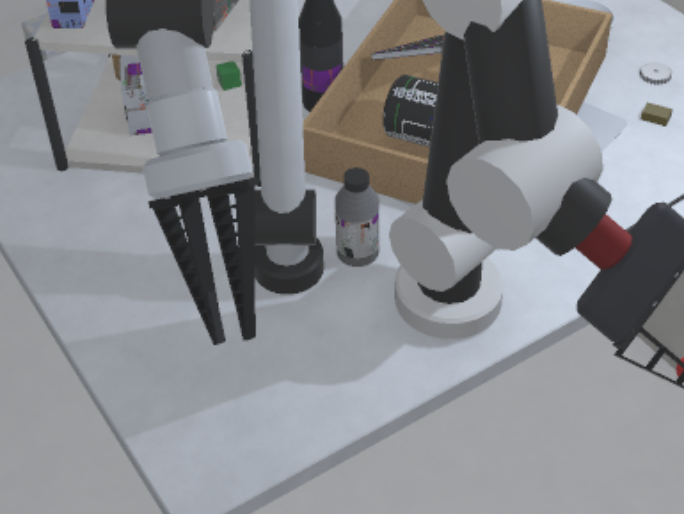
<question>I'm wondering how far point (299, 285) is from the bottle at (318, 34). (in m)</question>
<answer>0.36 metres.</answer>
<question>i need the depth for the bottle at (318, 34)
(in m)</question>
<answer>1.56 metres.</answer>
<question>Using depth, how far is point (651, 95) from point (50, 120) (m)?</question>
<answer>0.83 metres.</answer>
